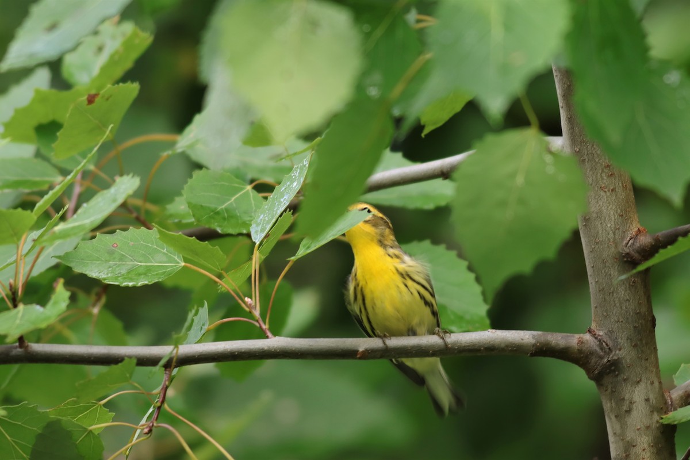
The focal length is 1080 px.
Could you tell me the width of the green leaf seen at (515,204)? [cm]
5.3 centimeters
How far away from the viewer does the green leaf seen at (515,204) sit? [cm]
43.6 centimeters
